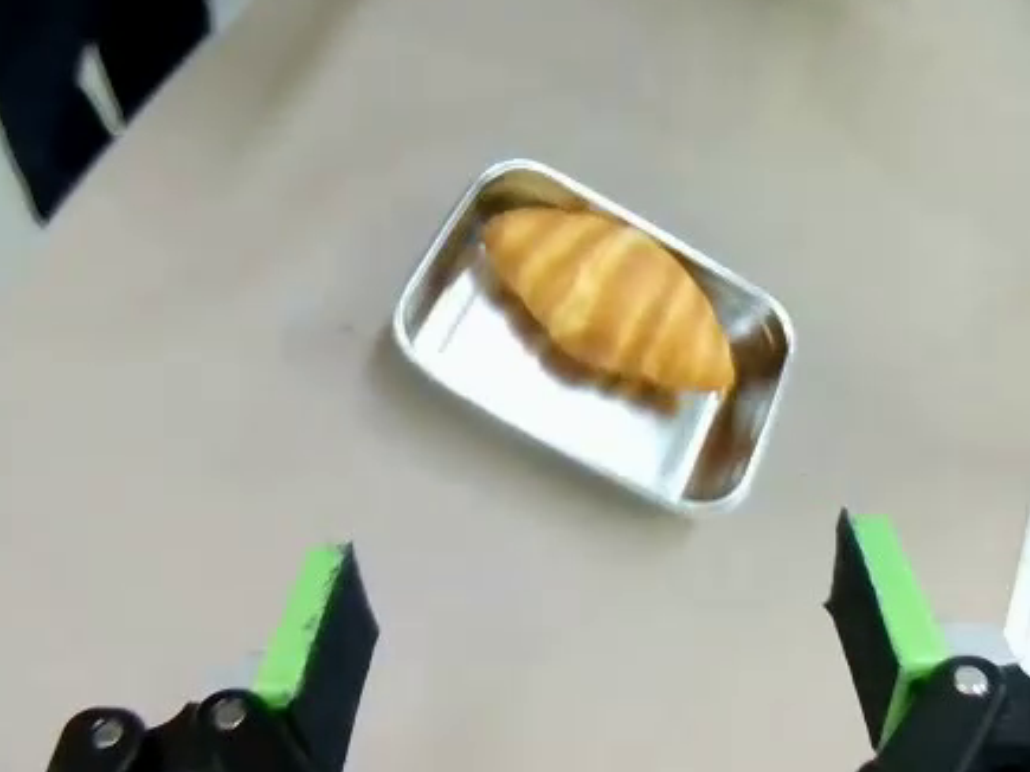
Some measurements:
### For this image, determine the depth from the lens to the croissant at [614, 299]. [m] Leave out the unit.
0.419

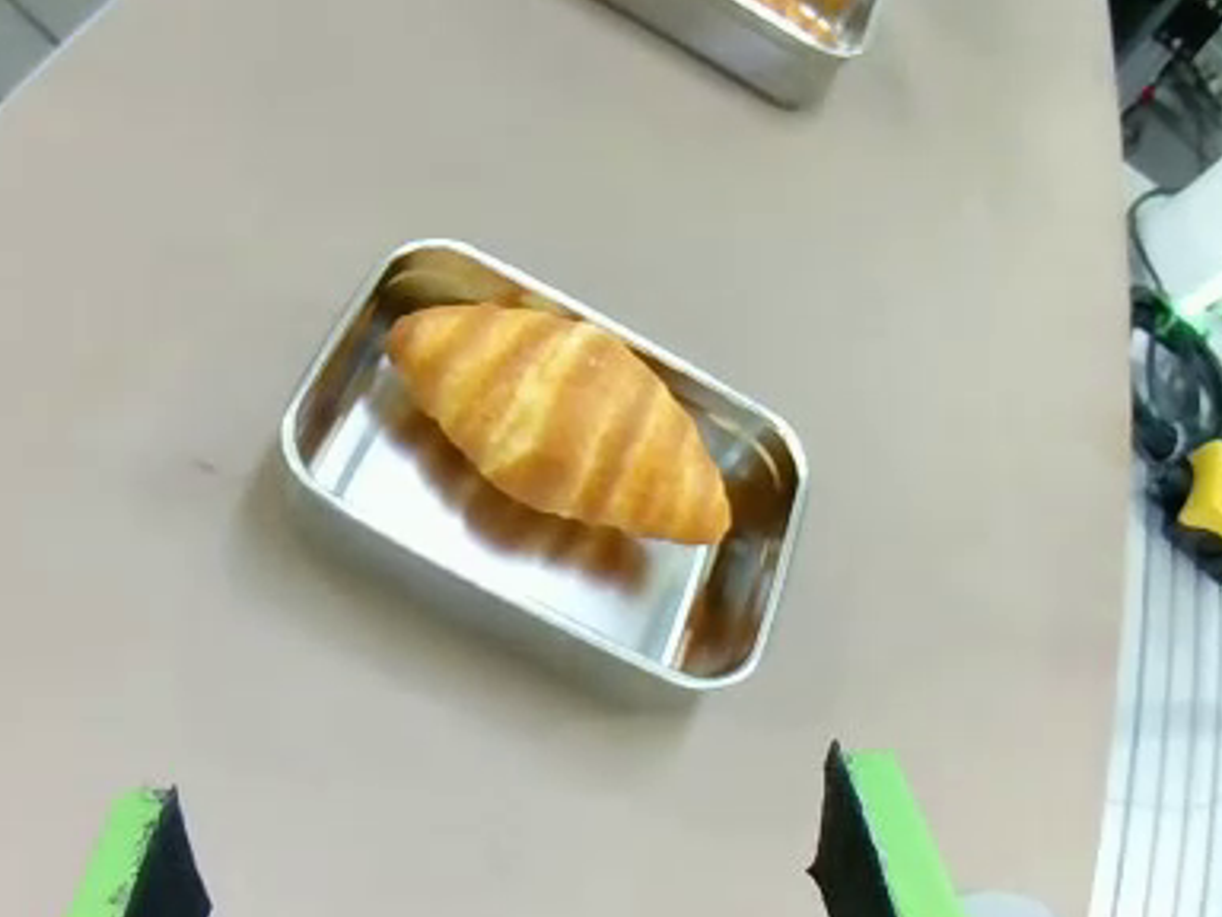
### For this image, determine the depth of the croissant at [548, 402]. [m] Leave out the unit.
0.420

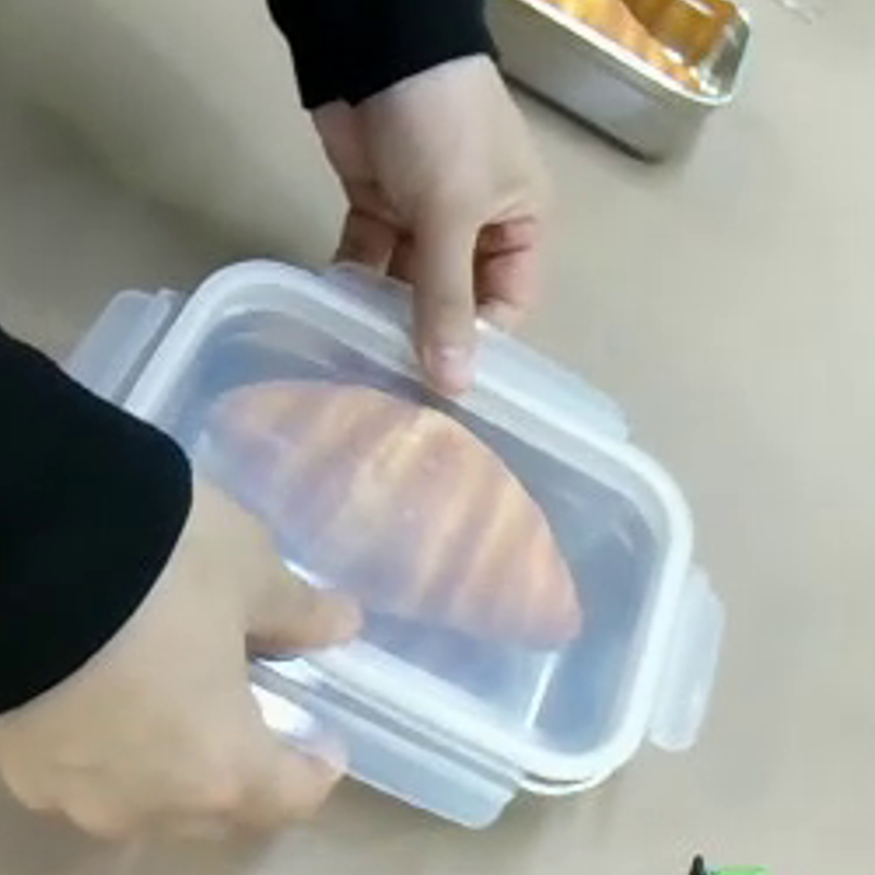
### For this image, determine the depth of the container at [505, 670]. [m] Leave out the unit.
0.420

